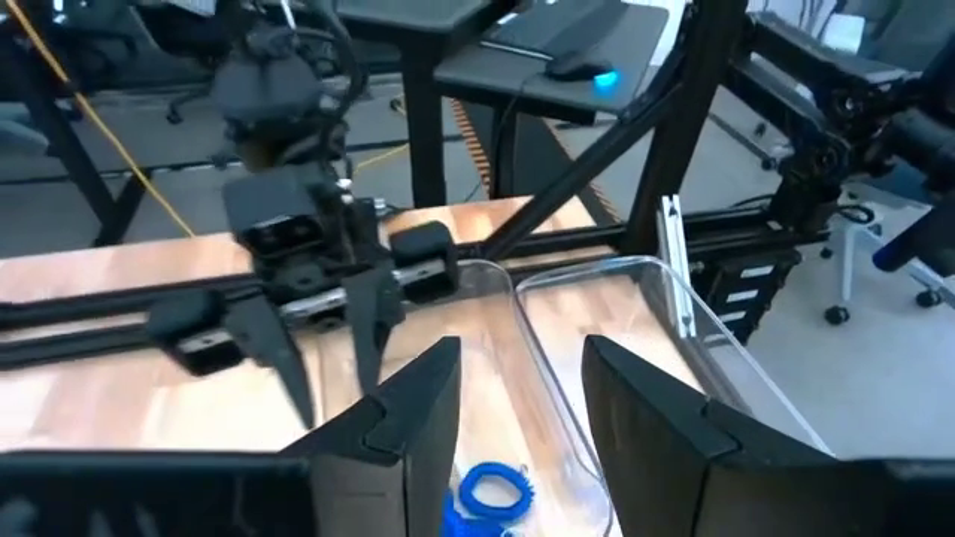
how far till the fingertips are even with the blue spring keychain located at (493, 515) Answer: Around 18.8 centimeters
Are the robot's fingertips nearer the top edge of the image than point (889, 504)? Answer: Yes
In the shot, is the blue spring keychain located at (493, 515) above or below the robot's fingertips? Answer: Below
